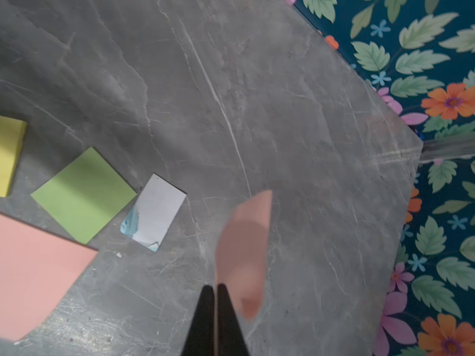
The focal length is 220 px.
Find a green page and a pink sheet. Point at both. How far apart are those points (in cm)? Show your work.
Green page: pixel (86, 193), depth ≈ 25.8 cm
Pink sheet: pixel (3, 270), depth ≈ 22.4 cm
Difference across the image ≈ 9.6 cm
Depth difference = 25.8 - 22.4 = 3.4 cm
Total distance = √(difference across the image² + depth difference²) = √(9.6² + 3.4²) = 10.2 cm
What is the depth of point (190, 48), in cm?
32.5
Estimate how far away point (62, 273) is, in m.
0.242
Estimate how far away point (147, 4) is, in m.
0.310
